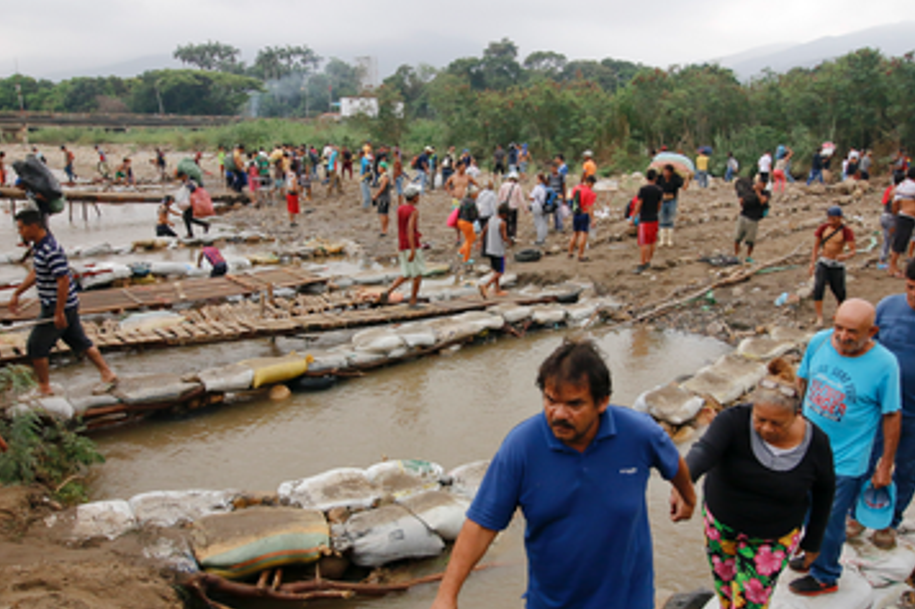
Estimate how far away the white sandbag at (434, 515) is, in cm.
398.2
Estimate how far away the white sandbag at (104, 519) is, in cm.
381.4
